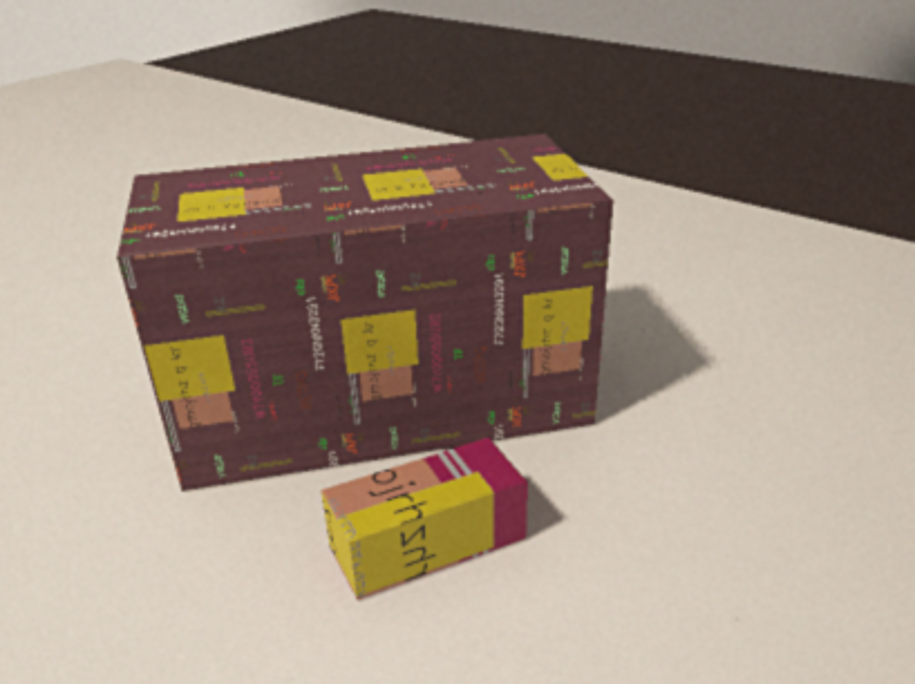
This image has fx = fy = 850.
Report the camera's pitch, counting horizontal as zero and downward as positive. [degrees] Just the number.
30
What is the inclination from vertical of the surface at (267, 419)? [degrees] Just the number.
0
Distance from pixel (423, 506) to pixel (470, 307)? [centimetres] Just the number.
7.3
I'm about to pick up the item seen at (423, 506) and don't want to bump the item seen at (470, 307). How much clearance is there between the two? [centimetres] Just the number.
2.9
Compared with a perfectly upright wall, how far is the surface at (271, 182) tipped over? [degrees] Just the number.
90
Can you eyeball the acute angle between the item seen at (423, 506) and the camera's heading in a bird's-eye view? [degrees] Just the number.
65
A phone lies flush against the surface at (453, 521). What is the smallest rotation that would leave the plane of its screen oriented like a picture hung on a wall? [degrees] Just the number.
0
